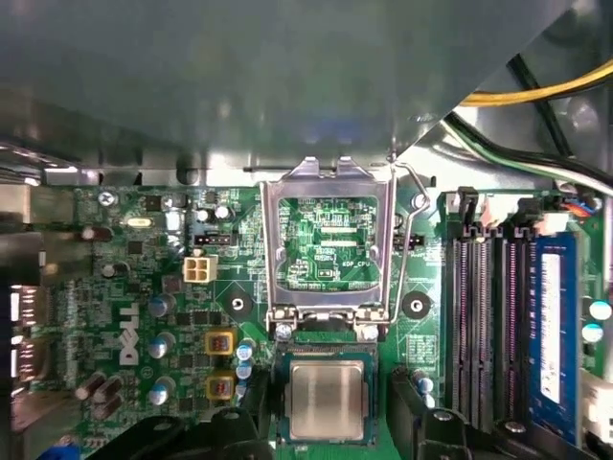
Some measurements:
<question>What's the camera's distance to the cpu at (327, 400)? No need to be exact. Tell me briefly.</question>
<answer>Looks like 0.15 m.</answer>
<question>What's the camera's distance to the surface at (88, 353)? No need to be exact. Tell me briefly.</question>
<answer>Looks like 0.16 m.</answer>
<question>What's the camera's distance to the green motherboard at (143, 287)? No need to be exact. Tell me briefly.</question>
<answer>Looks like 0.16 m.</answer>
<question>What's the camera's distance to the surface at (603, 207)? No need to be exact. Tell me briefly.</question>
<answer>Looks like 0.16 m.</answer>
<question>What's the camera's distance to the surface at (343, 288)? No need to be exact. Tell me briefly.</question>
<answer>Looks like 0.16 m.</answer>
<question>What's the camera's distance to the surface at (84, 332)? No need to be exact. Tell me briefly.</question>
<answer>Looks like 0.16 m.</answer>
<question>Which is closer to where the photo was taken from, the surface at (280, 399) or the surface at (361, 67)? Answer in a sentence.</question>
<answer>The closer one is the surface at (361, 67).</answer>
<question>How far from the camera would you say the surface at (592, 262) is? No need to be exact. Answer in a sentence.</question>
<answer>The surface at (592, 262) sits about 0.16 m away.</answer>
